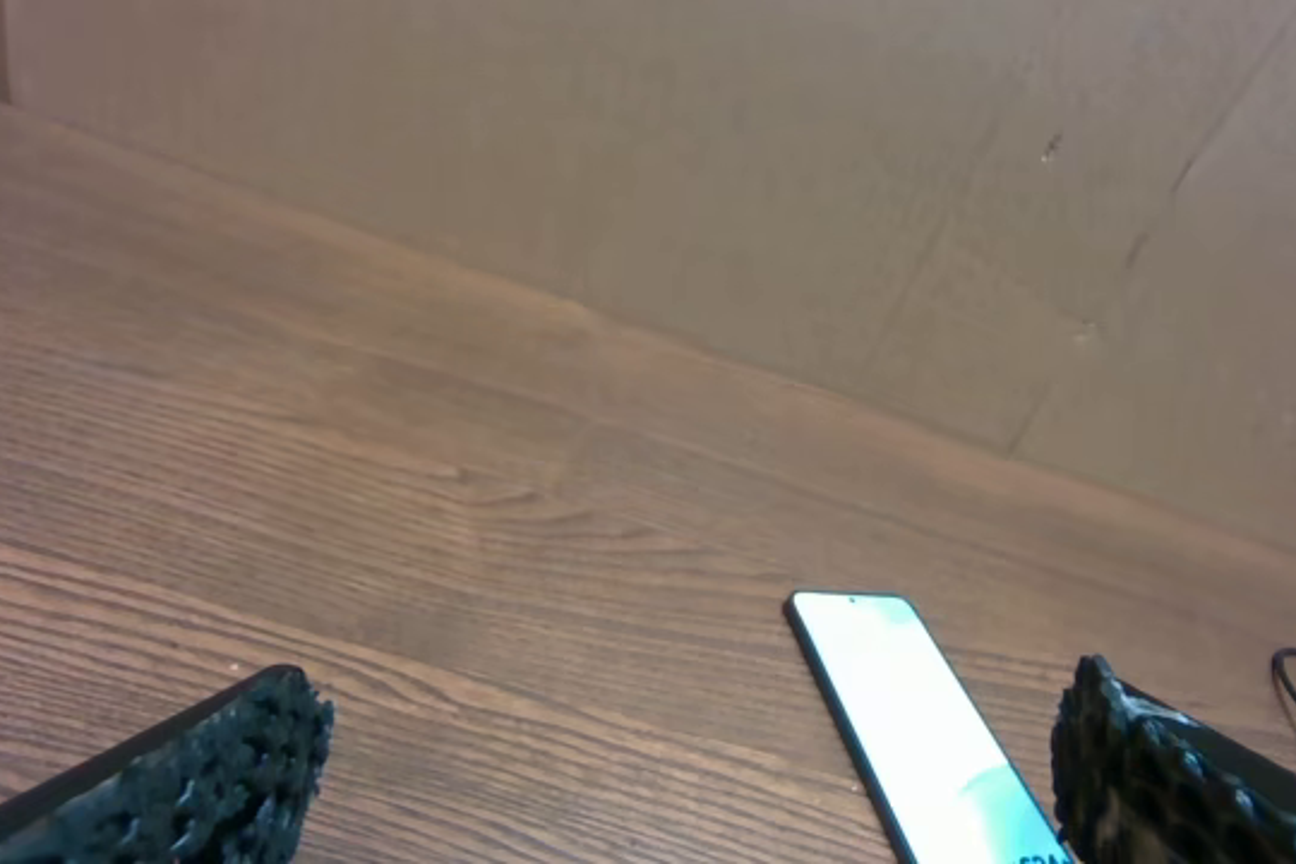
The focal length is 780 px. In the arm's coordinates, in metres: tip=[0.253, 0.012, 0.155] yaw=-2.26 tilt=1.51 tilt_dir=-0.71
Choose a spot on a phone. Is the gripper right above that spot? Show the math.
Phone: pixel (956, 805)
Spot straight below the gripper: below the image
Error right in the image ~ 0.170 m
Error up in the image ~ 0.130 m
Image right, in the arm's axes = (cos(yaw), sin(yaw)) = (cos(-2.26), sin(-2.26)) = (-0.636, -0.772)
Image up, in the arm's axes = (-sin(yaw), cos(yaw)) = (0.772, -0.636)
Move = error right * image right + error up * image up = 0.170 * (-0.636, -0.772) + 0.130 * (0.772, -0.636) = (-0.008, -0.214) m
Goal = tip + move = (0.253, 0.012) + (-0.008, -0.214) = (0.245, -0.202) m
Length of the move = sqrt((-0.008)**2 + (-0.214)**2) = 0.214 m
Lined up (within 0.02 m)? 0.214 >= 0.02, so no
